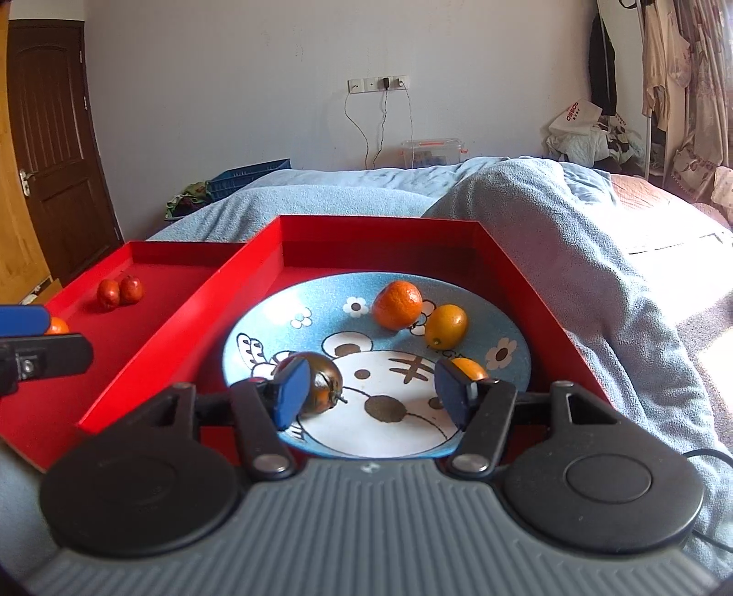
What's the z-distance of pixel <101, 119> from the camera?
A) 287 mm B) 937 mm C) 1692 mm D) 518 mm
C)
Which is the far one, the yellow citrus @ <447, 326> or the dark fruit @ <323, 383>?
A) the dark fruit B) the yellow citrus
B)
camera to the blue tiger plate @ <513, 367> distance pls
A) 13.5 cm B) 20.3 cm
B)
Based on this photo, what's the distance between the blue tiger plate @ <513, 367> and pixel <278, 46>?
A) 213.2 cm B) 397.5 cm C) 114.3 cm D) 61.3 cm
A)
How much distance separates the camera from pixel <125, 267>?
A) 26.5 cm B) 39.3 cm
B)
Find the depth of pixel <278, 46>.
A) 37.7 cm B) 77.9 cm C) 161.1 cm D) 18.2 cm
C)
